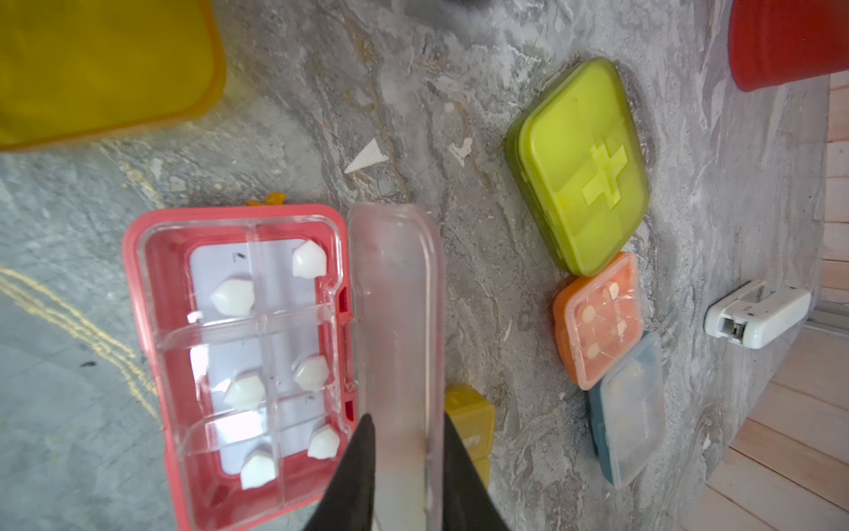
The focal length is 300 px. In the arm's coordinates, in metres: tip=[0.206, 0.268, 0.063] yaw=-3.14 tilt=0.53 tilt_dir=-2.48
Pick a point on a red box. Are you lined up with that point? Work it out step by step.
Red box: pixel (134, 276)
Going straight down, the gripper lands at: (363, 359)
Gap right in the picture ≈ -0.074 m
Gap up in the picture ≈ 0.047 m
Picture right, in the arm's axes = (cos(yaw), sin(yaw)) = (cos(-3.14), sin(-3.14)) = (-1.000, -0.002)
Picture up, in the arm's axes = (-sin(yaw), cos(yaw)) = (0.002, -1.000)
Move = gap right × picture right + gap up × picture up = -0.074 × (-1.000, -0.002) + 0.047 × (0.002, -1.000) = (0.074, -0.047) m
Target = tip + move = (0.206, 0.268) + (0.074, -0.047) = (0.280, 0.221) m
Distance to move = √(0.074² + (-0.047)²) = 0.088 m
Lined up (within 0.02 m)? 0.088 ≥ 0.02, so no
